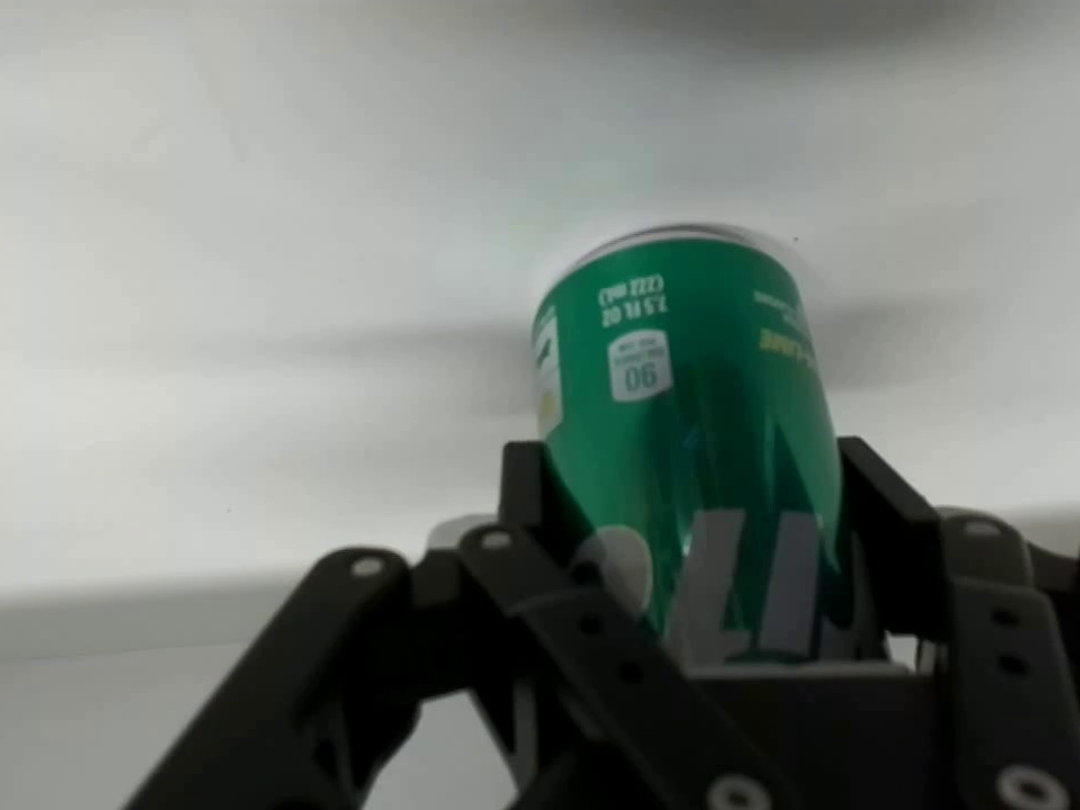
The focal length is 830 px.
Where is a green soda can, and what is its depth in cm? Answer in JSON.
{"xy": [684, 420], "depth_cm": 13.4}
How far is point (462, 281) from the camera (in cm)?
17.2
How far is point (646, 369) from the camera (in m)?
0.141
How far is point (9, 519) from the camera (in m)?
0.243
